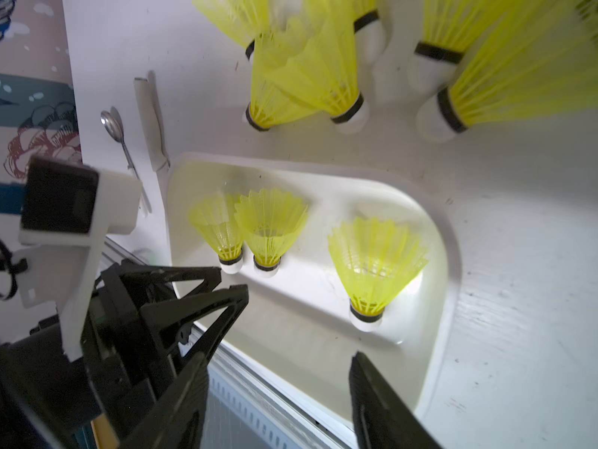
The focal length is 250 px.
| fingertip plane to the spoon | 35 cm |
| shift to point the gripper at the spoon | left 25 cm; up 4 cm |
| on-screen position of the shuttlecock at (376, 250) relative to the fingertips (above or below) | above |
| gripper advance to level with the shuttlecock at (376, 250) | 9 cm |
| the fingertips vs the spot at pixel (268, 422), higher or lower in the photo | higher |
